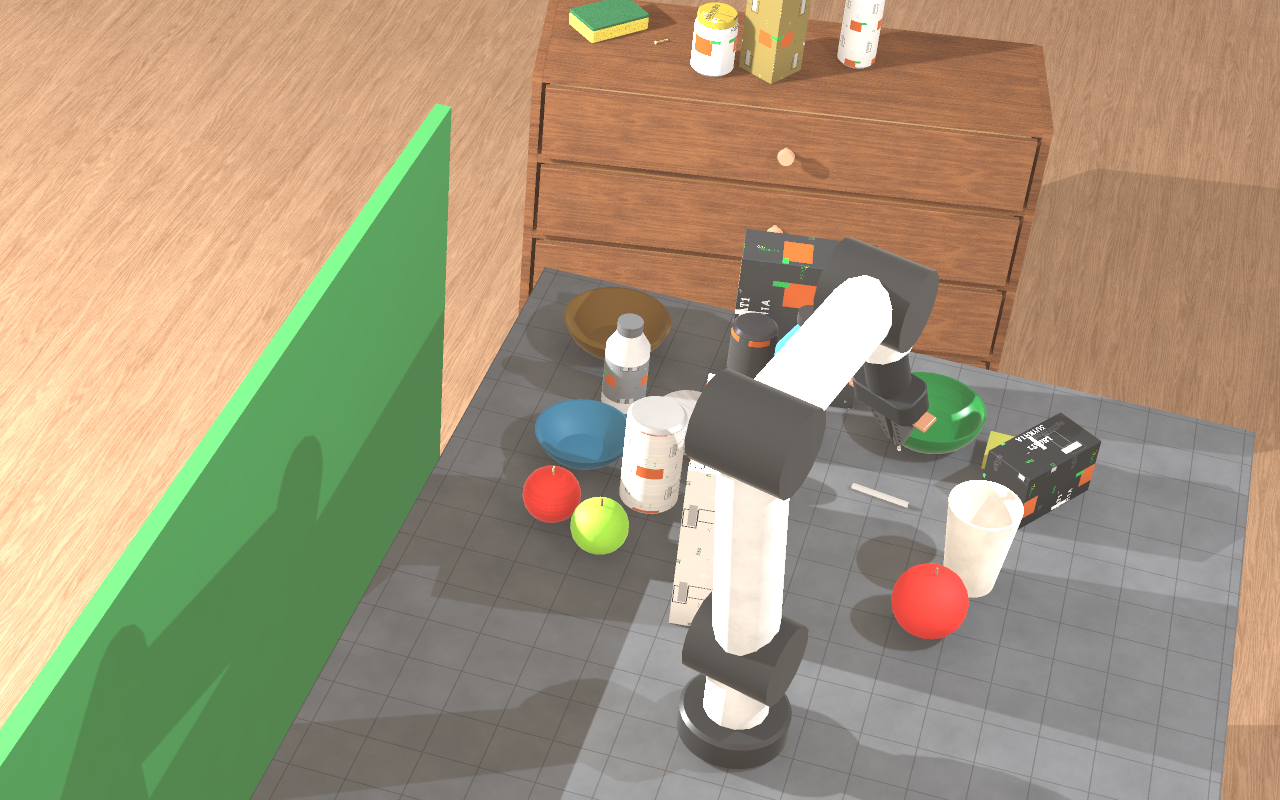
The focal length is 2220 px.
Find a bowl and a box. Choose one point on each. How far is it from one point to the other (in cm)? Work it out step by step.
Bowl: pixel (582, 433), depth ≈ 255.5 cm
Box: pixel (1045, 465), depth ≈ 246.7 cm
Gap across the image ≈ 51.9 cm
Depth gap = 255.5 - 246.7 = 8.8 cm
Total distance = √(gap across the image² + depth gap²) = √(51.9² + 8.8²) = 52.6 cm
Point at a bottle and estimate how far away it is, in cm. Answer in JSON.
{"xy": [626, 364], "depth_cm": 254.9}
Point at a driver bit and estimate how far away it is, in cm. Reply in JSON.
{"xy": [880, 495], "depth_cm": 251.0}
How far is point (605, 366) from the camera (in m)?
2.57
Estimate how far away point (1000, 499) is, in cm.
238.6
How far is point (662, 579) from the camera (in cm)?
238.3
